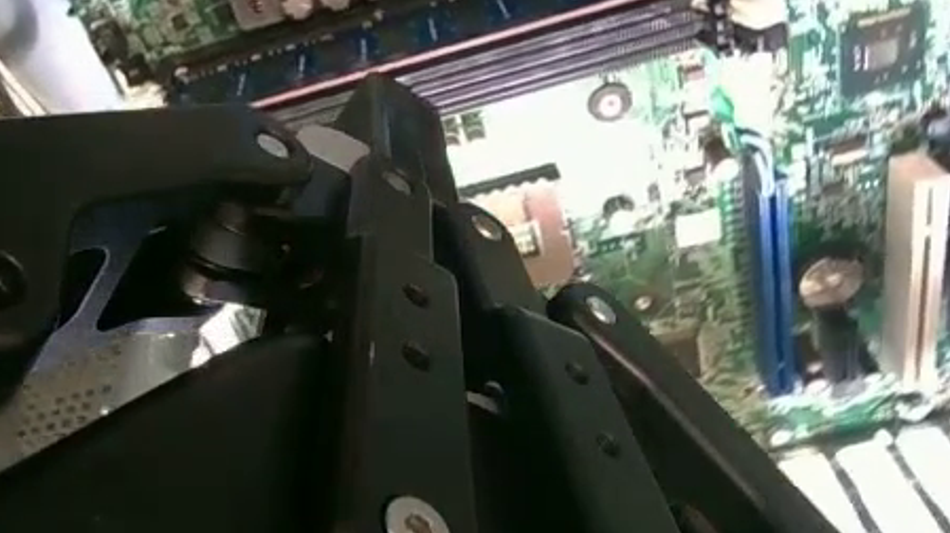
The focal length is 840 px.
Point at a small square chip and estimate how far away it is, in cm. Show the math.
Location: (885, 41)
Endpoints: (841, 50), (923, 50)
Apparent size = 923 - 841 = 82 px
True size ~ 2.2 cm
Depth = focal length * true size / apparent size = 840 * 2.2 / 82 = 22.5 cm
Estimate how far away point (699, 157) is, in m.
0.237
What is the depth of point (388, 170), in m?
0.121
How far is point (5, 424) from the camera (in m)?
0.069
